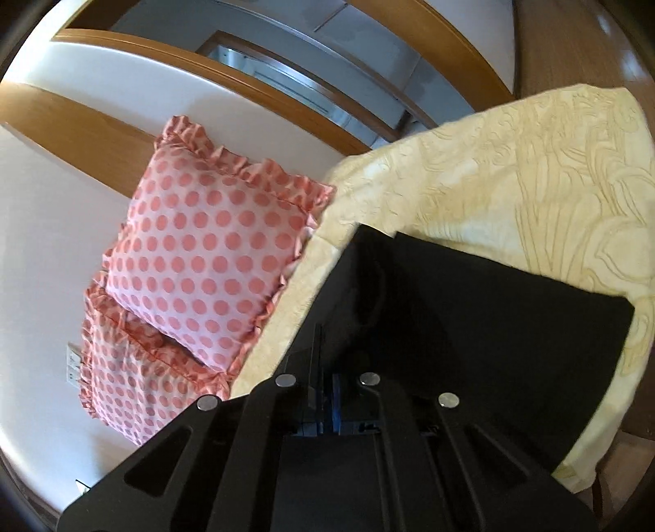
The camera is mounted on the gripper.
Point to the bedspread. column 511, row 175
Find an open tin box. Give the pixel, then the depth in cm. No open tin box in this image.
